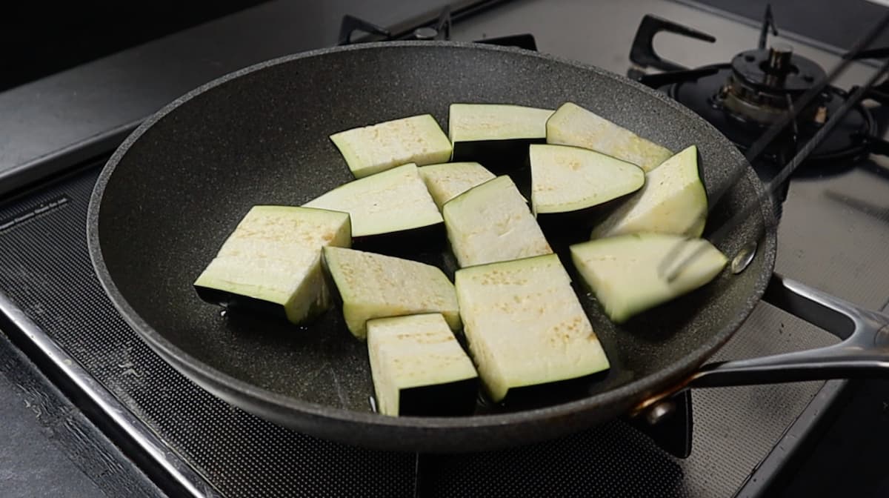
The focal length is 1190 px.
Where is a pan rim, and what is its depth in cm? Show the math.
Location: (379, 419)
Edges: (92, 254), (758, 297)
Apparent size = √((758 - 92)² + (297 - 254)²) = 667 px
True size ≈ 27.3 cm
Depth = focal length · true size / apparent size = 1190 · 27.3 / 667 = 48.7 cm
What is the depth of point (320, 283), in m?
0.589
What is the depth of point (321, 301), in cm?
59.2
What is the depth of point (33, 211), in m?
0.700
